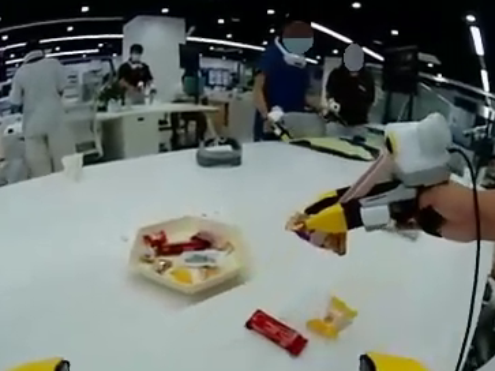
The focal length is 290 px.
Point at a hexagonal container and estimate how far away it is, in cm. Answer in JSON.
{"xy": [182, 228], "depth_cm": 57.9}
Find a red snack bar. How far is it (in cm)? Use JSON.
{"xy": [263, 323], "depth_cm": 36.2}
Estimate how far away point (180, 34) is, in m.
4.996
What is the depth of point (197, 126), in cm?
392.4
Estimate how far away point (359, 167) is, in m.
1.151
